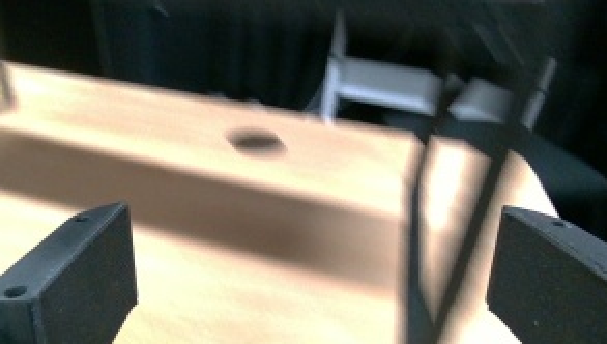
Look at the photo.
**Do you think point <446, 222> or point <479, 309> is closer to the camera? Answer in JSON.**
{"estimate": "point <479, 309>"}

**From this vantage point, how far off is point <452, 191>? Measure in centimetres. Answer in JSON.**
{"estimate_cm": 36.9}

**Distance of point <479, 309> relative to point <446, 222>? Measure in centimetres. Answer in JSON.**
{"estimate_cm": 8.7}

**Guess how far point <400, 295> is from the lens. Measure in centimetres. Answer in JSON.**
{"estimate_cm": 24.5}

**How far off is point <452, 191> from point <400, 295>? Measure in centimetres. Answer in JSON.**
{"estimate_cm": 15.0}

